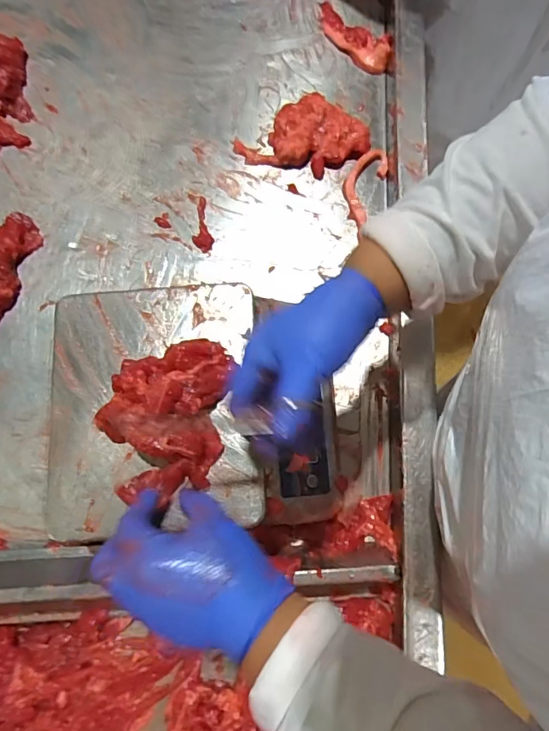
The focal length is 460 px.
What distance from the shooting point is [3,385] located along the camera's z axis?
572mm

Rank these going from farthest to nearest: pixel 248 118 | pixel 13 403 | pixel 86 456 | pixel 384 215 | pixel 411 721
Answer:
pixel 248 118
pixel 13 403
pixel 86 456
pixel 384 215
pixel 411 721

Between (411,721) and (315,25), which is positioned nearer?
(411,721)

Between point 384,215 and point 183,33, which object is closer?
point 384,215

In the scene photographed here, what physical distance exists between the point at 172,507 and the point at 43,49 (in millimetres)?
670

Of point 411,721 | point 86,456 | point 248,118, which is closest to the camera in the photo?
point 411,721

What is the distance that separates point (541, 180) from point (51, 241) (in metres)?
0.56

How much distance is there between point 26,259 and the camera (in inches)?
23.94

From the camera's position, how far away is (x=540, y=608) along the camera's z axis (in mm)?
184

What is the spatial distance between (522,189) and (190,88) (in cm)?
51.5

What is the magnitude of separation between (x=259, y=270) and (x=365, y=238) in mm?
263

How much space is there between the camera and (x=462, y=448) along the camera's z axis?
0.35 meters

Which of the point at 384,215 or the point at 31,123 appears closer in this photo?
the point at 384,215

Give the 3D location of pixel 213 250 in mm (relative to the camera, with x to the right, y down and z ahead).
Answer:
(-75, -144, 596)

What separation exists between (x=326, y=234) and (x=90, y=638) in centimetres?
52.5

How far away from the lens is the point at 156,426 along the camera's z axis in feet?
1.26

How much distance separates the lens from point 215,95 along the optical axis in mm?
651

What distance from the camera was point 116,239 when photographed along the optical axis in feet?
2.01

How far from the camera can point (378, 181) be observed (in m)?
0.60

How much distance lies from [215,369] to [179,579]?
0.17 meters

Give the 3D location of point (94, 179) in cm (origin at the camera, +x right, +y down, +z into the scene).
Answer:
(-23.3, -24.1, 63.4)

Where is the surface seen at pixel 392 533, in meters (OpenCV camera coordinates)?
(0.126, 0.179, 0.475)

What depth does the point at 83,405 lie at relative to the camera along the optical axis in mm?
427
